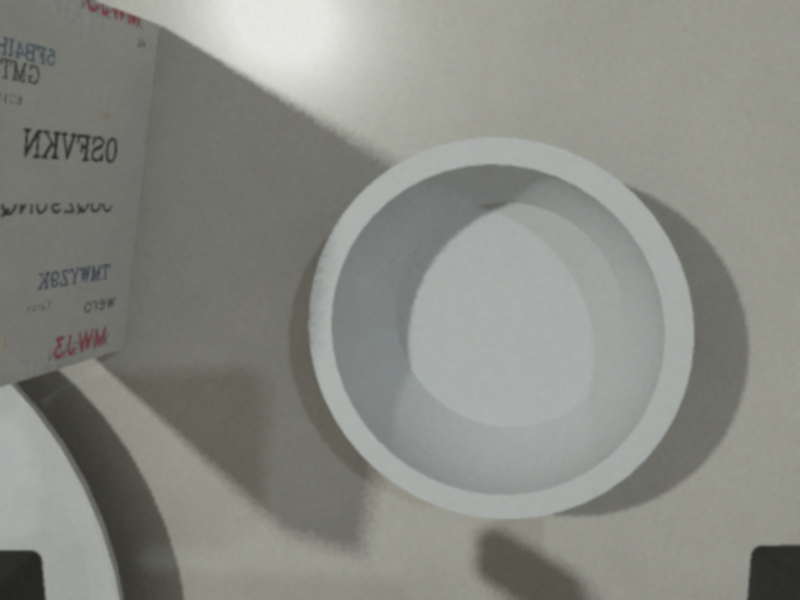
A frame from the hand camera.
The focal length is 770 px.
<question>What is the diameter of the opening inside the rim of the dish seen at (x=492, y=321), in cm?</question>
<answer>6</answer>
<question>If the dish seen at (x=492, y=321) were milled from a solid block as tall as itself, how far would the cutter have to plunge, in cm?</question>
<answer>2</answer>
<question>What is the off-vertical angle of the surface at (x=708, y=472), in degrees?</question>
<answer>90</answer>
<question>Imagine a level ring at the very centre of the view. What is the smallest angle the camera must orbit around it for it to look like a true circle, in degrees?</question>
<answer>18</answer>
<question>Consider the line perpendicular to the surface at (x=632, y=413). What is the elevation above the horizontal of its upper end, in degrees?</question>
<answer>12</answer>
